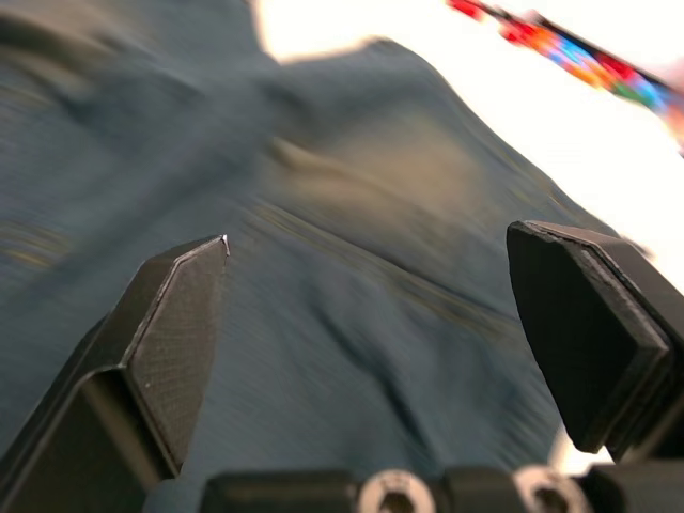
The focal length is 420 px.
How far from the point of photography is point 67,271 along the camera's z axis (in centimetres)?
16.5

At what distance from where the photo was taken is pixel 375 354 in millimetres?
176

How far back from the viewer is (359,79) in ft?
1.068

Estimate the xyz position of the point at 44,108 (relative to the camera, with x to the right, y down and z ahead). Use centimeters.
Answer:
(-16.7, -8.2, 23.1)

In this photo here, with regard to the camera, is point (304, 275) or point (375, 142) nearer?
point (304, 275)

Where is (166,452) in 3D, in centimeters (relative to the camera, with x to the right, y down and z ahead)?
(-2.9, 3.3, 6.8)

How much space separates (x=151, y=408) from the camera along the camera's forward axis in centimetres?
6.3

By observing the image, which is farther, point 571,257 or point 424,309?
point 424,309

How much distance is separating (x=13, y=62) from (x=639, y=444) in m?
0.344

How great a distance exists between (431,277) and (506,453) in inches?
3.43

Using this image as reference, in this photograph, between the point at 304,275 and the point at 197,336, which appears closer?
the point at 197,336

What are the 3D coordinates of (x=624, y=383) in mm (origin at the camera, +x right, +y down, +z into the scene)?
(42, 19, 61)

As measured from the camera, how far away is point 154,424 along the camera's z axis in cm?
6.5

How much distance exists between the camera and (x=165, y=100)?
25.5 cm

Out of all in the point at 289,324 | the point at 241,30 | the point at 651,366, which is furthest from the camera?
the point at 241,30

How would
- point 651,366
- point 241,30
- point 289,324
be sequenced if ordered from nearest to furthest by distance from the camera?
point 651,366 < point 289,324 < point 241,30

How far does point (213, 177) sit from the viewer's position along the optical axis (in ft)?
0.717

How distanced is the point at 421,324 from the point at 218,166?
13.5 centimetres

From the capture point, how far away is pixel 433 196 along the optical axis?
263mm

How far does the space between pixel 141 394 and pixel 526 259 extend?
0.258 feet

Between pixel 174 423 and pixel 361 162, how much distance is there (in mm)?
220

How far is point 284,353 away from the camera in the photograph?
0.166 meters
